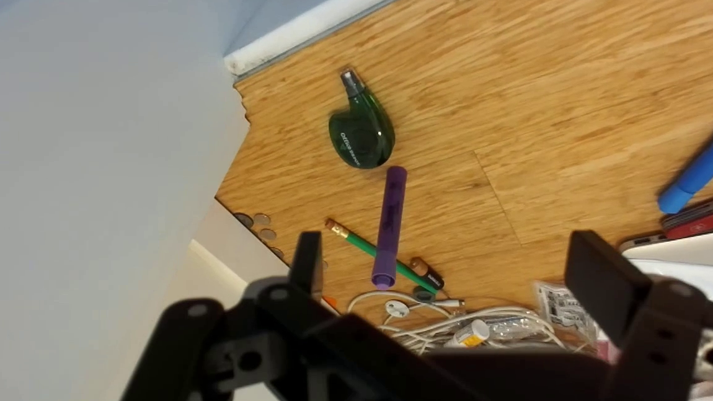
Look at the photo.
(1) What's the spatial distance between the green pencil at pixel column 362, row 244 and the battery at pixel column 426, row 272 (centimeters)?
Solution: about 7.7 centimeters
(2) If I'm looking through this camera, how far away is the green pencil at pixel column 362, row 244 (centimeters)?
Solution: about 47.0 centimeters
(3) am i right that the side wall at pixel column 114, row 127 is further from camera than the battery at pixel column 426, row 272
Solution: nope
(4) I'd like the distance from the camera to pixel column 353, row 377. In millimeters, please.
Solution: about 83 millimeters
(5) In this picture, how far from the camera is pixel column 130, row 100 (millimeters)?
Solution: about 289 millimeters
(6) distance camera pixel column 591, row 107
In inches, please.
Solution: about 13.2 inches
